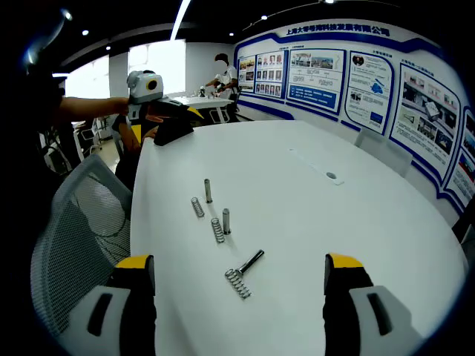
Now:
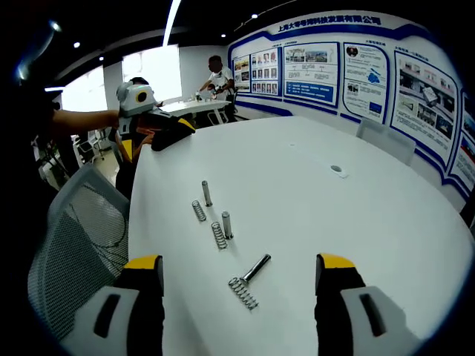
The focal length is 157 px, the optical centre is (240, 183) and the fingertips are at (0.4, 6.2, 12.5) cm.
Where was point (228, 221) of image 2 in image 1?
[228, 217]
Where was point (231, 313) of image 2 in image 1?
[225, 301]
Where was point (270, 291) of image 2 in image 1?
[263, 283]
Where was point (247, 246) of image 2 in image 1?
[243, 241]
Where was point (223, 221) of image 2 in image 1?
[223, 217]
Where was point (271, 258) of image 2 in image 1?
[264, 254]
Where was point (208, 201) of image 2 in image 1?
[208, 198]
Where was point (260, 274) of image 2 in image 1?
[253, 267]
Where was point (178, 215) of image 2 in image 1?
[177, 210]
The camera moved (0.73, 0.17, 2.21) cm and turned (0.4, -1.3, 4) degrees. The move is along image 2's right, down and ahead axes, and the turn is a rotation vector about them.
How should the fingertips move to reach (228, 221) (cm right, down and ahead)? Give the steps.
In image 1: (228, 217)
Lens distortion: small
With the camera's turn undone = (228, 217) rotated by (-0.4, 1.3, -4) degrees = (234, 219)
Shift in x = 234 − 228 = 6 px, too small to triangulate
Depth by eye ≈ 23.4 cm
Right of the camera ≈ -1.7 cm
Down from the camera ≈ 5.8 cm
Offset = (right, down, depth) − fingertips = (-1.7, 5.8, 23.4) − (0.4, 6.2, 12.5) = (-2.1, -0.4, 10.9) cm
Between the fingers? no
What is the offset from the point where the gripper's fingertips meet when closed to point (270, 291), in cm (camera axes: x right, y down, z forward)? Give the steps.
In image 1: (263, 283)
Lens distortion: too large to triangulate
Depth by eye ≈ 17.7 cm
Right of the camera ≈ 4.2 cm
Down from the camera ≈ 14.9 cm
Offset = (right, down, depth) − fingertips = (4.2, 14.9, 17.7) − (0.4, 6.2, 12.5) = (3.8, 8.7, 5.2) cm
Between the fingers? no
